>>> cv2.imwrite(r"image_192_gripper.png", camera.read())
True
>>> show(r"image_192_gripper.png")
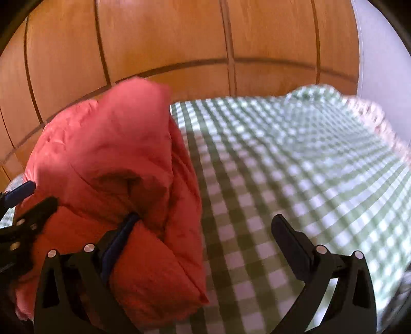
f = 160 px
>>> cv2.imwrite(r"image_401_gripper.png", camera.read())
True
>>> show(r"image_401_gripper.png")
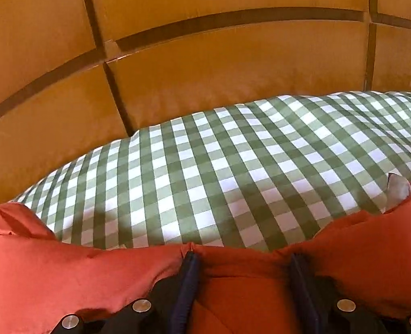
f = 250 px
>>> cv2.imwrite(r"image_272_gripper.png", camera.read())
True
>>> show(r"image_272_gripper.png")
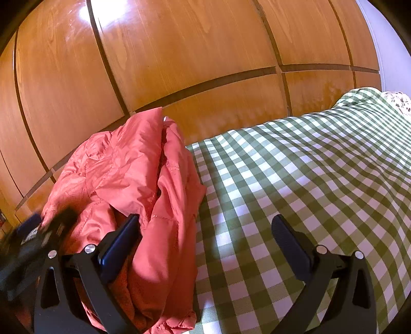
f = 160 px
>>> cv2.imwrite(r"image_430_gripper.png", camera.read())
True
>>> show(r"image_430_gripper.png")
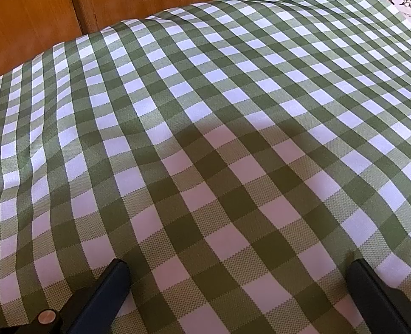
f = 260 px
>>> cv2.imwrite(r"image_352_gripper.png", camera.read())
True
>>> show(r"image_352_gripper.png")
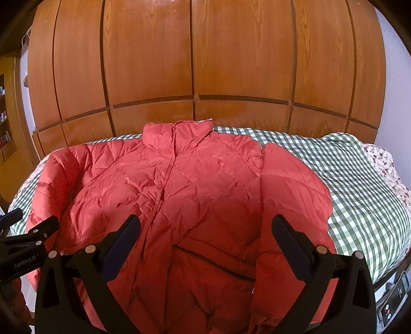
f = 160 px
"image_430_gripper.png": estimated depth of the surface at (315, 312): 8.3 cm
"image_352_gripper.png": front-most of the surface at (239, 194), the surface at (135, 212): the surface at (135, 212)
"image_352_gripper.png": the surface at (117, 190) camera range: 24.9 cm
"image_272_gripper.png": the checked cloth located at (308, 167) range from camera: 19.2 cm
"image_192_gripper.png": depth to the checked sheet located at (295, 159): 24.4 cm
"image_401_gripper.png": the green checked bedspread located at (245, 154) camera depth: 24.4 cm
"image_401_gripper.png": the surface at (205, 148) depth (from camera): 26.6 cm
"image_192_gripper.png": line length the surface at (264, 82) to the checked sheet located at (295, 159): 43.9 cm
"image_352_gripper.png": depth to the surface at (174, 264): 17.2 cm
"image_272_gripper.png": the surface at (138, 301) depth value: 6.6 cm
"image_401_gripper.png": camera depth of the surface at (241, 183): 21.5 cm
